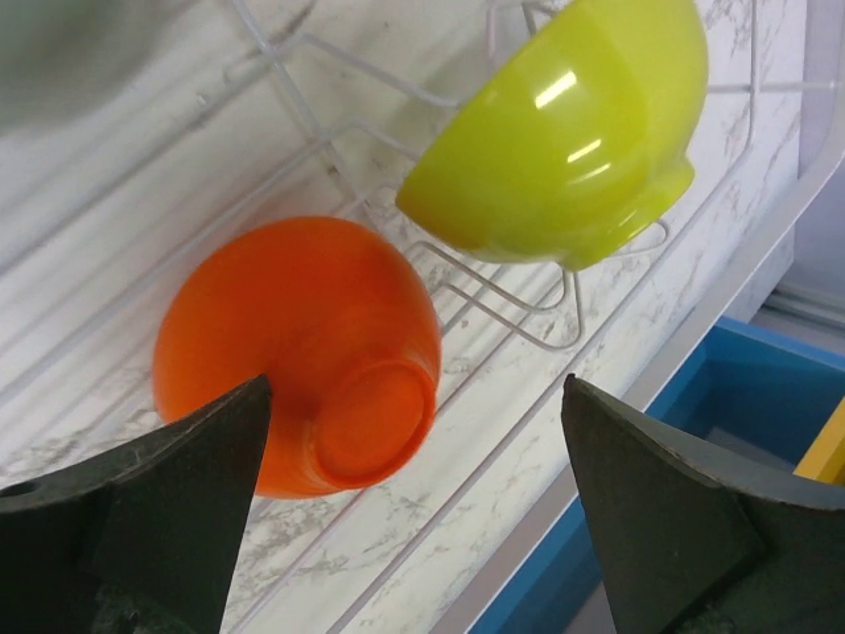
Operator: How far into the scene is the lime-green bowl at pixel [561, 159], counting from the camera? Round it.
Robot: 14 cm
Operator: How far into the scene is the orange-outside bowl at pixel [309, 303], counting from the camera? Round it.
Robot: 16 cm
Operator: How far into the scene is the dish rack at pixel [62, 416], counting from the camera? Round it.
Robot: 18 cm
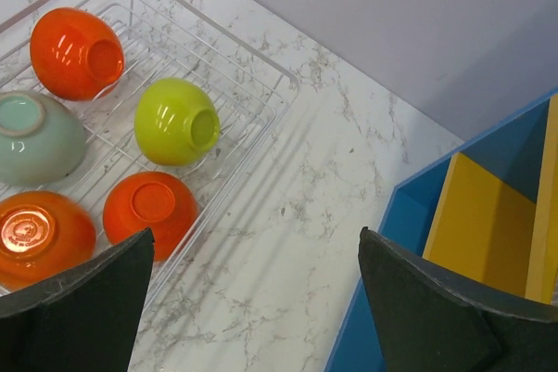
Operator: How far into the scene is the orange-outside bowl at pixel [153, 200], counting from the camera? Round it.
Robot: 40 cm
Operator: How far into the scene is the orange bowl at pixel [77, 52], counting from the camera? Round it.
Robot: 40 cm
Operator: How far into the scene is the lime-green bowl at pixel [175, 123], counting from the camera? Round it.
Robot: 41 cm
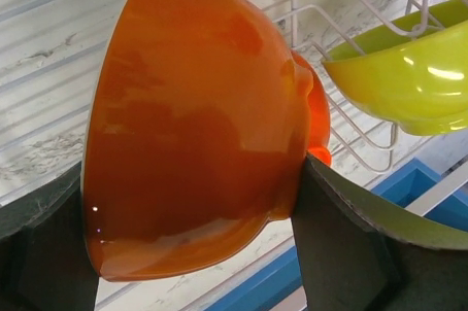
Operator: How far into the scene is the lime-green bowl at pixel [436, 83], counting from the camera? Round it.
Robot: 19 cm
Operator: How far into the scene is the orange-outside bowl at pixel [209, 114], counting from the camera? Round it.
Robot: 11 cm
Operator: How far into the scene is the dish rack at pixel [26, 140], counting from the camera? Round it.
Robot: 21 cm
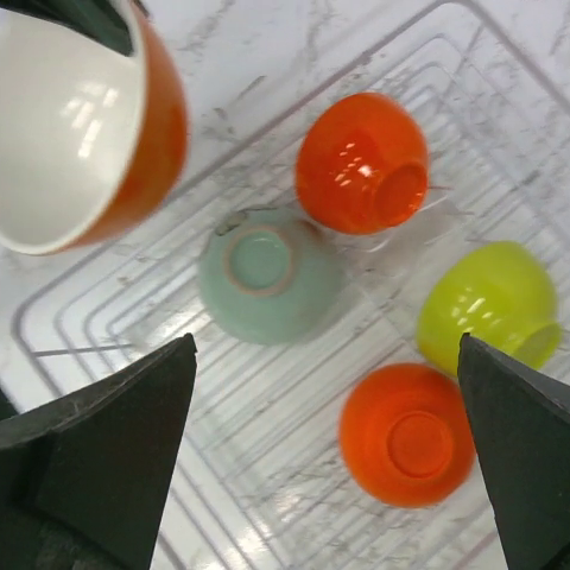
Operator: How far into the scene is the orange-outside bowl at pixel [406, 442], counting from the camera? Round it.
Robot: 32 cm
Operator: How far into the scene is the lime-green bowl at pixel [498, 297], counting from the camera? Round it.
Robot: 30 cm
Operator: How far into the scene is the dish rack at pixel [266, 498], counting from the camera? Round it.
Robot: 39 cm
